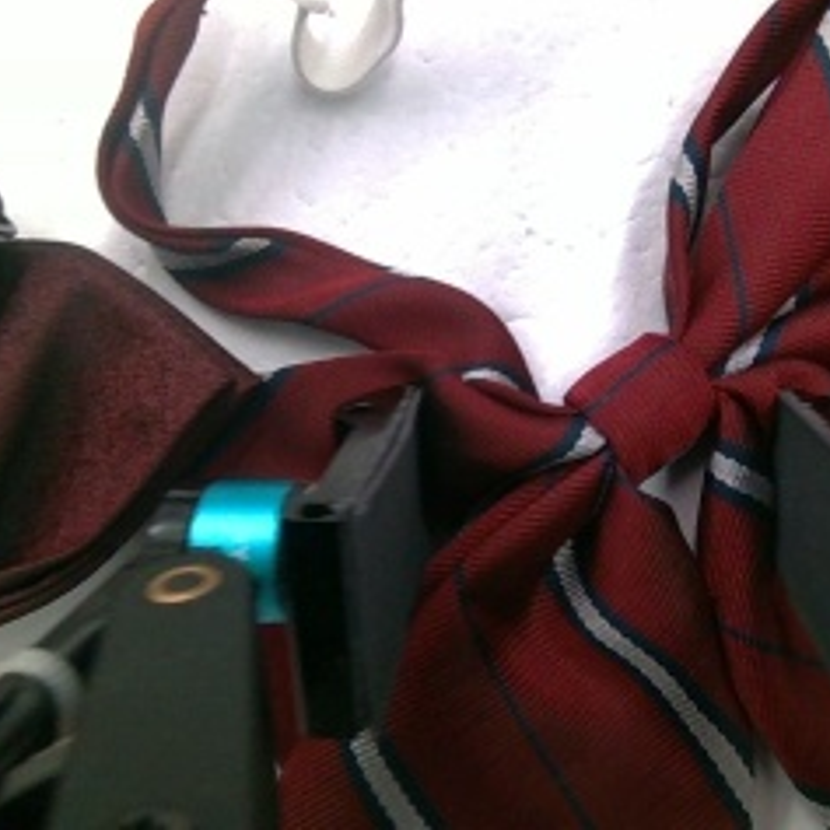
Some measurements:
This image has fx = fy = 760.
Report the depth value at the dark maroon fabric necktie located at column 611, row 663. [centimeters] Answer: The dark maroon fabric necktie located at column 611, row 663 sits about 10 centimeters away.
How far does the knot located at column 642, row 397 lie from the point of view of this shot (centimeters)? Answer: Estimated at 10 centimeters.
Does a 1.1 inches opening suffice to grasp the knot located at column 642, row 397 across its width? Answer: Yes.
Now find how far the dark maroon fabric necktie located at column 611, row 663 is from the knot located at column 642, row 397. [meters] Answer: They're about 0.03 meters apart.
